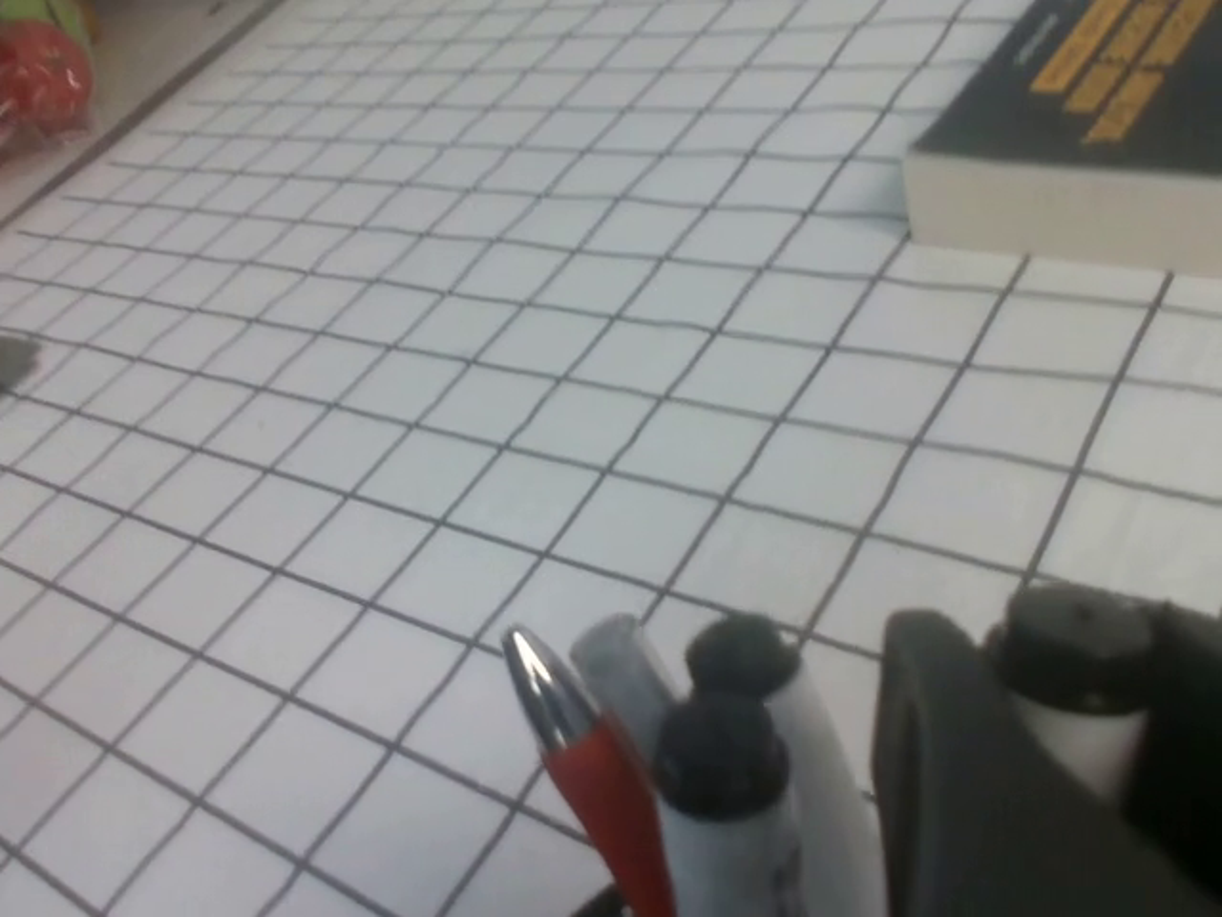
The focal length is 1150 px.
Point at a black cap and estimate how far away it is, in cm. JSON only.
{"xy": [1072, 648], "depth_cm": 10.3}
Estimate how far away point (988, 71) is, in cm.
46.0
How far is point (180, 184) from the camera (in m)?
0.74
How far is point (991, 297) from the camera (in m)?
0.41
